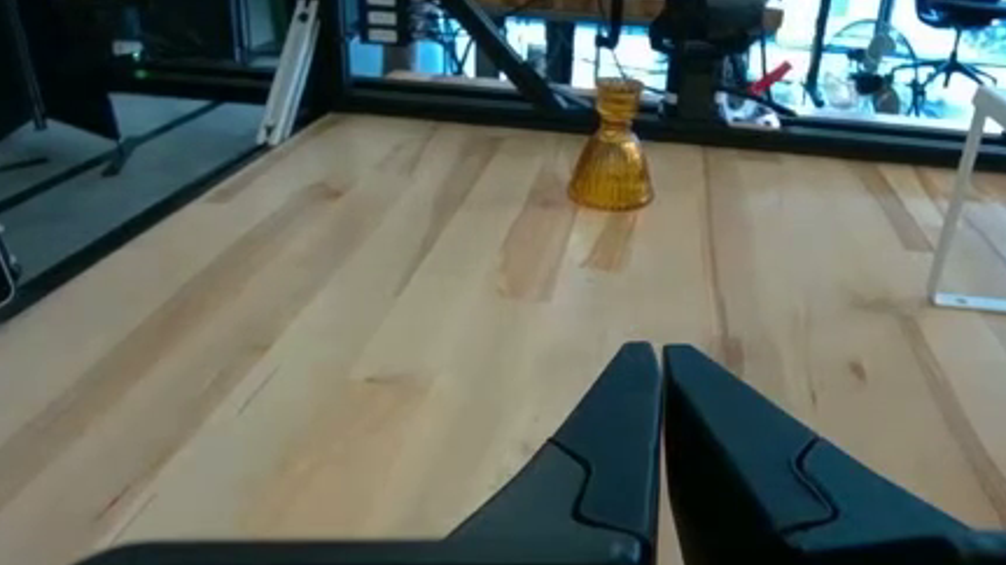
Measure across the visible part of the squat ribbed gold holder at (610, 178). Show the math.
Physical span ~ 9.7 cm
Edge pixels: (610, 80), (610, 208)
Span in the image = 208 - 80 = 128 px
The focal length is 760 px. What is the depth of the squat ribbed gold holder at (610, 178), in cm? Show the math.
Depth = focal length * physical span / span in the image = 760 * 9.7 / 128 = 57.6 cm
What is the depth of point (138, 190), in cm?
55.7
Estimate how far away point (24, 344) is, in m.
0.380
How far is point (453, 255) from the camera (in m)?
0.497
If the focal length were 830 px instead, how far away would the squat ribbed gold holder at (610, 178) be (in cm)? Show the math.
Depth = focal length * physical span / span in the image = 830 * 9.7 / 128 = 62.9 cm
